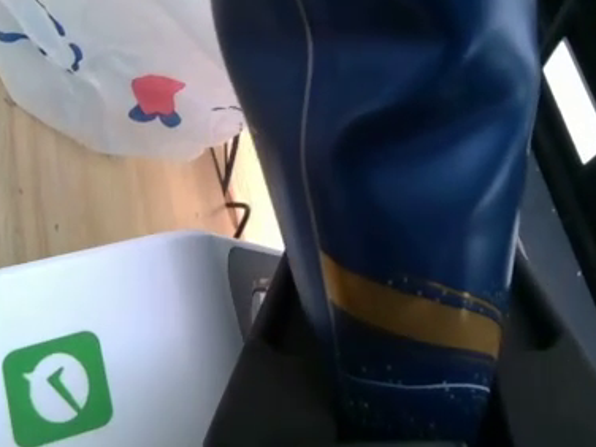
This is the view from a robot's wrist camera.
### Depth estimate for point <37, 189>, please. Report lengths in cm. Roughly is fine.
It's roughly 18 centimeters from the lens.

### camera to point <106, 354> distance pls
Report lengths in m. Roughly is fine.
Looks like 0.10 meters.

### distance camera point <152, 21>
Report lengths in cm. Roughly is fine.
Approximately 14 centimeters.

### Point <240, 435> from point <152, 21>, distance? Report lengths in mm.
That's roughly 110 millimeters.

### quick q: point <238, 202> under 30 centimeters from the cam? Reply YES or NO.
NO.

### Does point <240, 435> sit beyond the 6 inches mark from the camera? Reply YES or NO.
NO.

